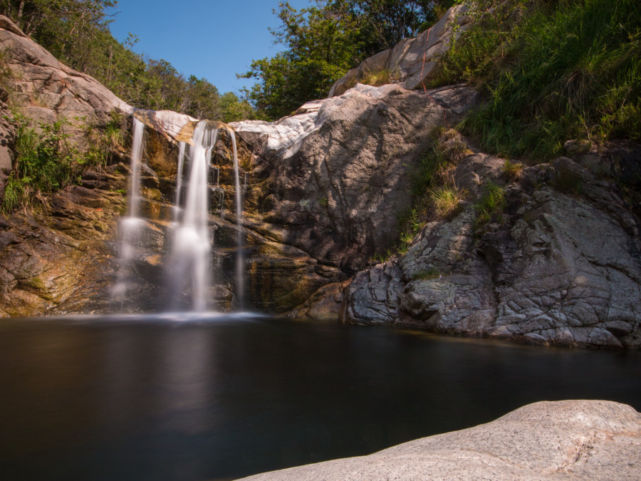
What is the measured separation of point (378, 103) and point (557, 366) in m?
6.73

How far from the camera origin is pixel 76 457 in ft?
6.63

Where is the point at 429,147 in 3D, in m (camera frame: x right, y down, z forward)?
(2.28, -1.94, 8.38)

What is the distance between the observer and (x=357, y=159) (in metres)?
8.81

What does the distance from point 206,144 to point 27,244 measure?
423 centimetres

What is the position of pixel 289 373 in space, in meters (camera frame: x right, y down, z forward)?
(-0.28, 1.18, 3.56)

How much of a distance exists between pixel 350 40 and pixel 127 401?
15.2m

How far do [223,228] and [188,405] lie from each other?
6079 millimetres

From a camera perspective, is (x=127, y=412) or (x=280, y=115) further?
(x=280, y=115)

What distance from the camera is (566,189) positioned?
558cm

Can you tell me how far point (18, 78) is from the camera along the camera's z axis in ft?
28.9

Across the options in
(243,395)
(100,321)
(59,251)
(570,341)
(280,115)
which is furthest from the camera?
(280,115)

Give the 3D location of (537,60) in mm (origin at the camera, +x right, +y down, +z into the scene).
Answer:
(3930, -3265, 7240)

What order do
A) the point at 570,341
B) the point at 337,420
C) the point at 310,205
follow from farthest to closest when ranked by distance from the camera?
1. the point at 310,205
2. the point at 570,341
3. the point at 337,420

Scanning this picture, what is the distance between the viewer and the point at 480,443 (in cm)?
156

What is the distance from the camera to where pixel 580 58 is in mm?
6559

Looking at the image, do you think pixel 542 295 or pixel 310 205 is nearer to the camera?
pixel 542 295

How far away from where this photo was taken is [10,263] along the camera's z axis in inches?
263

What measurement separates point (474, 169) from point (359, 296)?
3066 mm

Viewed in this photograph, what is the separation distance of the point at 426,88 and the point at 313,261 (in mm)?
5349

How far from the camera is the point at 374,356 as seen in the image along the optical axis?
4178 millimetres

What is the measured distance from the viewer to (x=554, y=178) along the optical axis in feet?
18.9
